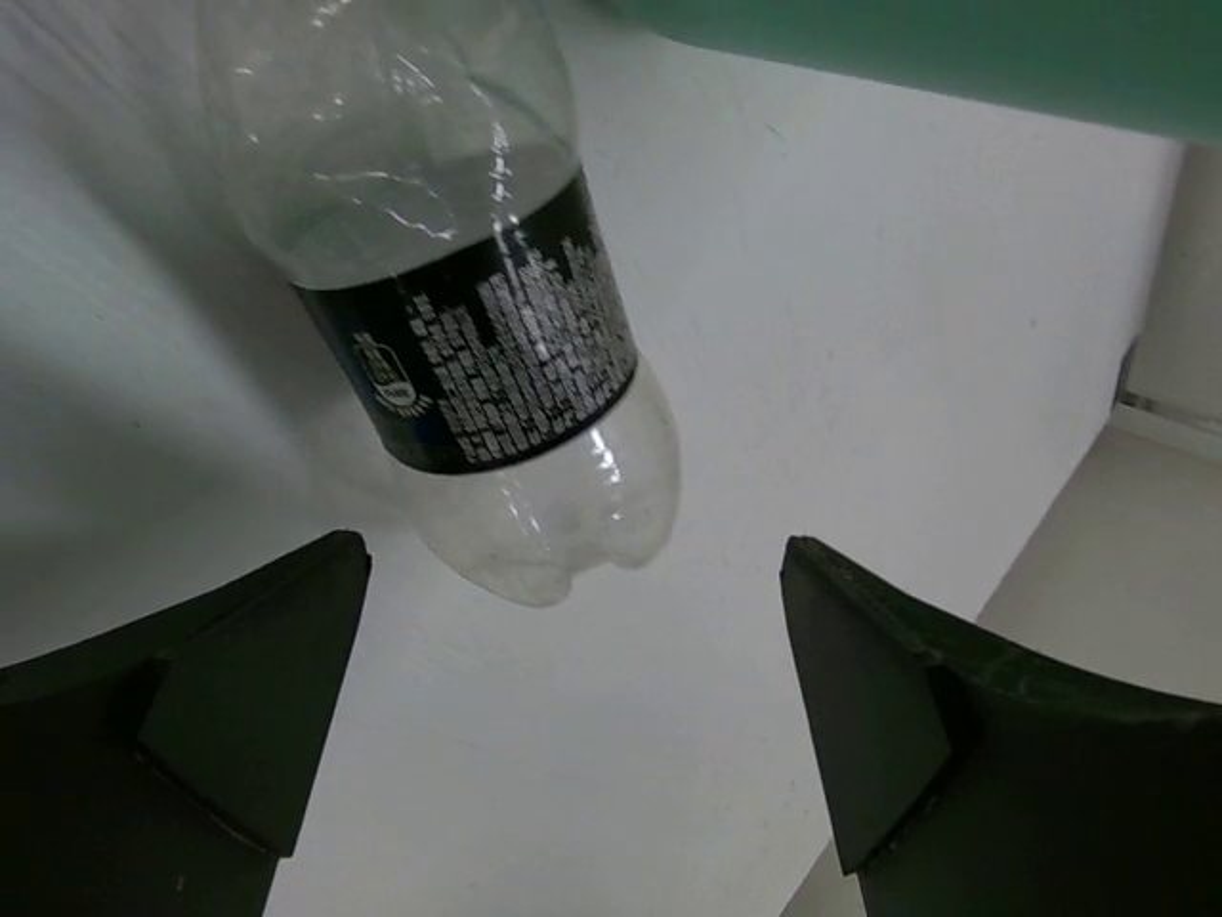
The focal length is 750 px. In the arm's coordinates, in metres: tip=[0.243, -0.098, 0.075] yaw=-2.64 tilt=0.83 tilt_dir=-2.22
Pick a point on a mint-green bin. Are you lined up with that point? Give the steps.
Mint-green bin: pixel (1114, 62)
Spot straight below the gripper: (548, 535)
Gap right in the image ≈ 0.045 m
Gap up in the image ≈ 0.087 m
Image right, in the arm's axes = (cos(yaw), sin(yaw)) = (cos(-2.64), sin(-2.64)) = (-0.877, -0.481)
Image up, in the arm's axes = (-sin(yaw), cos(yaw)) = (0.481, -0.877)
Move = gap right · image right + gap up · image up = 0.045 · (-0.877, -0.481) + 0.087 · (0.481, -0.877) = (0.002, -0.098) m
New position = tip + move = (0.243, -0.098) + (0.002, -0.098) = (0.245, -0.196) m
Length of the move = √(0.002² + (-0.098)²) = 0.098 m
Lined up (within 0.02 m)? 0.098 ≥ 0.02, so no
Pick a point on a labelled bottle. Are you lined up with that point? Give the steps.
Labelled bottle: pixel (396, 138)
Spot straight below the gripper: (548, 535)
Gap right in the image ≈ -0.016 m
Gap up in the image ≈ 0.076 m
Image right, in the arm's axes = (cos(yaw), sin(yaw)) = (cos(-2.64), sin(-2.64)) = (-0.877, -0.481)
Image up, in the arm's axes = (-sin(yaw), cos(yaw)) = (0.481, -0.877)
Move = gap right · image right + gap up · image up = -0.016 · (-0.877, -0.481) + 0.076 · (0.481, -0.877) = (0.051, -0.059) m
New position = tip + move = (0.243, -0.098) + (0.051, -0.059) = (0.294, -0.157) m
Length of the move = √(0.051² + (-0.059)²) = 0.078 m
Lined up (within 0.02 m)? 0.078 ≥ 0.02, so no
